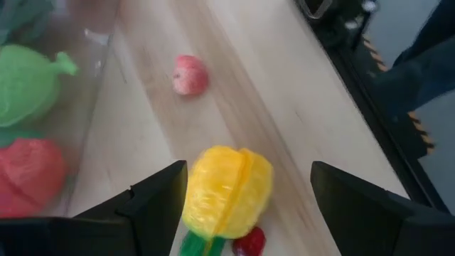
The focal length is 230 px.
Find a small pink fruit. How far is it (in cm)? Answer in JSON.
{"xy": [190, 75], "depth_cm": 15.6}
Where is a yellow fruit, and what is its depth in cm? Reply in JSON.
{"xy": [227, 190], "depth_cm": 12.0}
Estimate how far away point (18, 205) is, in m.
0.129
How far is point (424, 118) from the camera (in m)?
0.175
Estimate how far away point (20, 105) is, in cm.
13.2
